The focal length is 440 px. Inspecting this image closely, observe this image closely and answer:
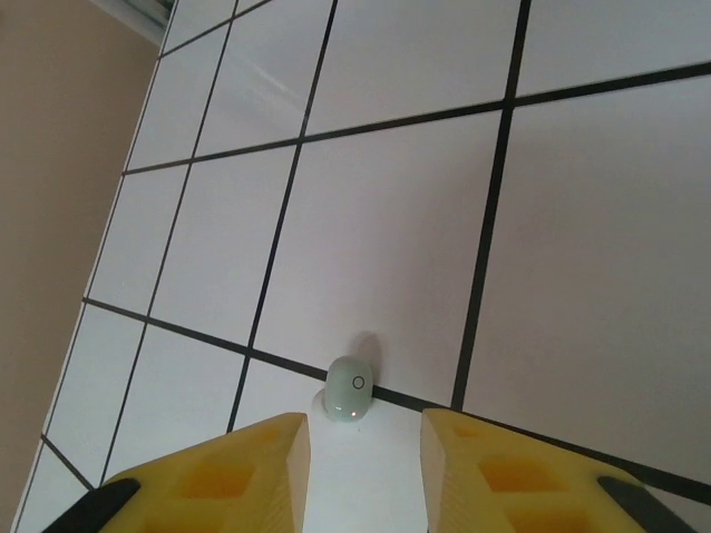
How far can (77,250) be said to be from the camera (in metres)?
0.384

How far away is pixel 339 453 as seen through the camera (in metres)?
0.149

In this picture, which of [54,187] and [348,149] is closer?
[348,149]

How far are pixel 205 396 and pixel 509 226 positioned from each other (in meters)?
0.155

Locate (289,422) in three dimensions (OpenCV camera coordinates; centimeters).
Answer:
(-1.2, 2.9, 8.2)

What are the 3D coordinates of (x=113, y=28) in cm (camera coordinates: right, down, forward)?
(-22.5, -22.1, 40.7)

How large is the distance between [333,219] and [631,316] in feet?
0.363

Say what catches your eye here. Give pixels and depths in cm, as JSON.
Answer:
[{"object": "tiled counter", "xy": [389, 223], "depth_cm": 16.2}, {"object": "pale green earbud", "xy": [350, 390], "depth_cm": 14.3}]

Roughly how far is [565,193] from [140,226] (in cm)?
26.6

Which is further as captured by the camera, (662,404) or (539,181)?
(539,181)

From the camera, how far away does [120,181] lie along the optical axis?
33.9 centimetres

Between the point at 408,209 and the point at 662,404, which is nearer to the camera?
the point at 662,404

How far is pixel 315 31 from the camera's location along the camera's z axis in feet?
0.733

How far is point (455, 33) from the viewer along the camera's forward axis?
165 millimetres

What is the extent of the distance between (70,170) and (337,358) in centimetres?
34.9

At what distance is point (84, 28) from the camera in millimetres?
390

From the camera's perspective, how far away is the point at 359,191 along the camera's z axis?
17.5cm

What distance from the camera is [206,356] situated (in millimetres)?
211
